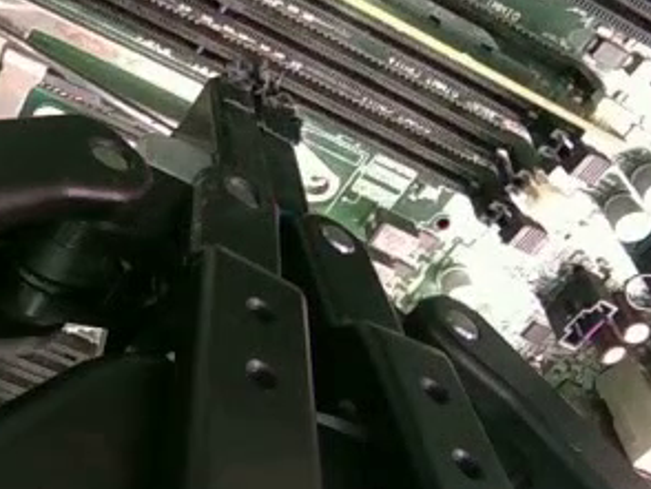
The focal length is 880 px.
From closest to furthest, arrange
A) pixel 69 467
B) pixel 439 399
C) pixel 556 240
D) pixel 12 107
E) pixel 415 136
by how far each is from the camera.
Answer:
pixel 69 467, pixel 439 399, pixel 12 107, pixel 415 136, pixel 556 240

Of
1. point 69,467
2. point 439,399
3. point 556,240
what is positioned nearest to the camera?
point 69,467

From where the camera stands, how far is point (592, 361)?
0.246m

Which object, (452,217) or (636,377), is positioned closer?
(452,217)

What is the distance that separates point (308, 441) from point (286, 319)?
0.018m

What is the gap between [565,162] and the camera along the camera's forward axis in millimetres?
189

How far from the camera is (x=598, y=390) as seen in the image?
247mm

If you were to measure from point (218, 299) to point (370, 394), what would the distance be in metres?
0.020

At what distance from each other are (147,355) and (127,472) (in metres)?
0.017

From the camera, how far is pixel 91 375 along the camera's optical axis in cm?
8.3

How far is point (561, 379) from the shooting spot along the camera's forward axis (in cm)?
24.9

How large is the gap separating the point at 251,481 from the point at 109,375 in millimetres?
20

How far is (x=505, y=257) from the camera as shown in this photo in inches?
8.80

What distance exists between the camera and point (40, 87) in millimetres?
180

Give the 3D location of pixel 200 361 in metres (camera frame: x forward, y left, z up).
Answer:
(0.082, 0.012, -0.011)

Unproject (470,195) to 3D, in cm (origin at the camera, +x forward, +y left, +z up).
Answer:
(20.5, -3.2, 1.1)

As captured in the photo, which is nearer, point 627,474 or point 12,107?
point 627,474

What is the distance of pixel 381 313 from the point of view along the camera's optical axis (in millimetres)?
118

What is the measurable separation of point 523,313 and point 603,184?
0.040 m

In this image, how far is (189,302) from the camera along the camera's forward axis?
3.67 inches

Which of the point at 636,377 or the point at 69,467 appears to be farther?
the point at 636,377

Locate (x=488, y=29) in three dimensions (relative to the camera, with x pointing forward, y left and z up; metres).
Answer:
(0.179, -0.032, 0.043)
